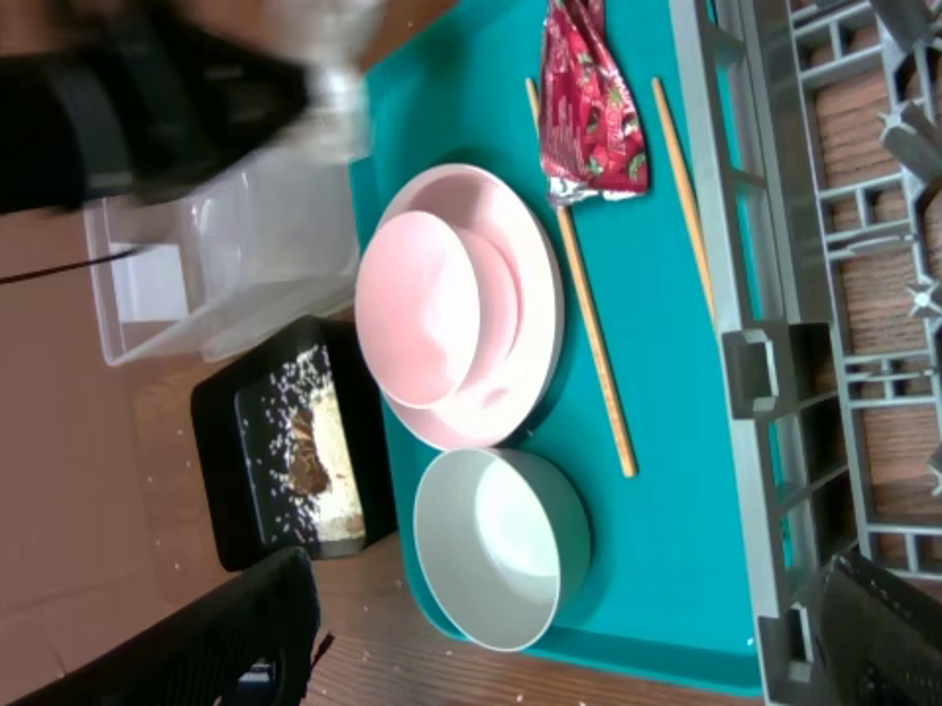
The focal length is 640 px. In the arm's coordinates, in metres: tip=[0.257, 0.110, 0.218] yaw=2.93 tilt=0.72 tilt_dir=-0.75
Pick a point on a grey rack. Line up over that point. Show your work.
Grey rack: at (779, 246)
Going straight down, the gripper lands at: (880, 403)
Offset right in the image ≈ -0.029 m
Offset up in the image ≈ 0.062 m
Image right, in the arm's axes = (cos(yaw), sin(yaw)) = (cos(2.93), sin(2.93)) = (-0.978, 0.210)
Image up, in the arm's axes = (-sin(yaw), cos(yaw)) = (-0.210, -0.978)
Move = offset right × image right + offset up × image up = -0.029 × (-0.978, 0.210) + 0.062 × (-0.210, -0.978) = (0.015, -0.067) m
New position = tip + move = (0.257, 0.110) + (0.015, -0.067) = (0.272, 0.043) m
Distance to move = √(0.015² + (-0.067)²) = 0.069 m
Lined up before moving (within 0.02 m)? 0.069 ≥ 0.02, so no
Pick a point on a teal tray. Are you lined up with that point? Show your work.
Teal tray: at (653, 622)
Going straight down, the gripper lands at: (880, 403)
Offset right in the image ≈ -0.114 m
Offset up in the image ≈ -0.138 m
Image right, in the arm's axes = (cos(yaw), sin(yaw)) = (cos(2.93), sin(2.93)) = (-0.978, 0.210)
Image up, in the arm's axes = (-sin(yaw), cos(yaw)) = (-0.210, -0.978)
Move = offset right × image right + offset up × image up = -0.114 × (-0.978, 0.210) + (-0.138) × (-0.210, -0.978) = (0.140, 0.111) m
New position = tip + move = (0.257, 0.110) + (0.140, 0.111) = (0.397, 0.221) m
Distance to move = √(0.140² + 0.111²) = 0.179 m
Lined up (within 0.02 m)? 0.179 ≥ 0.02, so no
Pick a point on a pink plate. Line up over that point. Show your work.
Pink plate: at (417, 297)
Going straight down, the gripper lands at: (880, 403)
Offset right in the image ≈ -0.291 m
Offset up in the image ≈ 0.042 m
Image right, in the arm's axes = (cos(yaw), sin(yaw)) = (cos(2.93), sin(2.93)) = (-0.978, 0.210)
Image up, in the arm's axes = (-sin(yaw), cos(yaw)) = (-0.210, -0.978)
Move = offset right × image right + offset up × image up = -0.291 × (-0.978, 0.210) + 0.042 × (-0.210, -0.978) = (0.276, -0.102) m
New position = tip + move = (0.257, 0.110) + (0.276, -0.102) = (0.533, 0.008) m
Distance to move = √(0.276² + (-0.102)²) = 0.294 m
Lined up before moving (within 0.02 m)? 0.294 ≥ 0.02, so no
